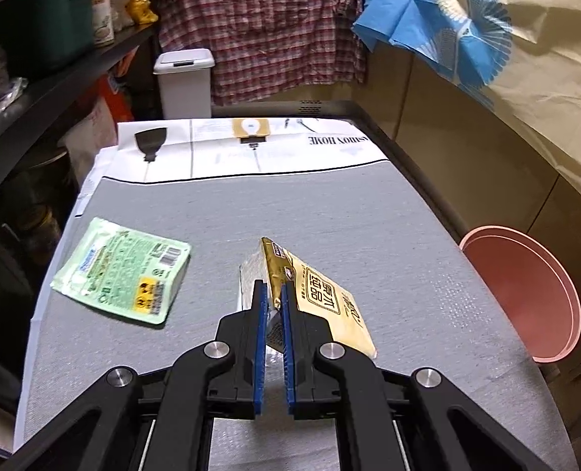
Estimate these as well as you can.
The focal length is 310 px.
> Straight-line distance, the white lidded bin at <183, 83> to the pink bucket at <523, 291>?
105.0 centimeters.
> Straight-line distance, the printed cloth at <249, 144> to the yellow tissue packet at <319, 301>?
37.4 centimeters.
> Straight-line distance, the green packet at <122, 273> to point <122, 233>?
5.1 centimeters.
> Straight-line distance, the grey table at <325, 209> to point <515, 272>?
38.9 centimeters.
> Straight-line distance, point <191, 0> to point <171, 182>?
89.0 centimeters.
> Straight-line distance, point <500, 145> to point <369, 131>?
75.8 centimeters.
